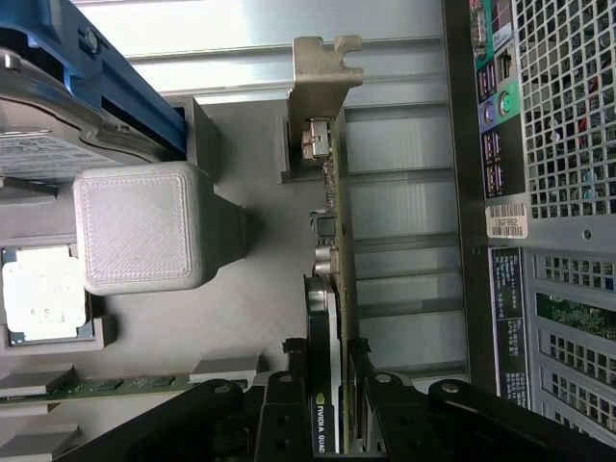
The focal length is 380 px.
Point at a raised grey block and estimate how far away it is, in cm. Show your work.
Pixel: (140, 226)
Edge pixels: (156, 164), (166, 290)
Apparent span = sqrt((166 - 156)^2 + (290 - 164)^2) = 126 px
Actual span ≈ 2.9 cm
Distance from the camera = focal length * actual span / apparent span = 380 * 2.9 / 126 = 8.7 cm
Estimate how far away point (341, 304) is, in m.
0.145
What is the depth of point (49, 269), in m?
0.205
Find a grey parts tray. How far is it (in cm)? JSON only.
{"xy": [241, 318], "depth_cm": 22.6}
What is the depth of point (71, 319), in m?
0.206
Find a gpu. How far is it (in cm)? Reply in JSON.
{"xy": [334, 250], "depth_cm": 15.7}
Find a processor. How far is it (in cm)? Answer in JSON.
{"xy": [43, 289], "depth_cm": 20.5}
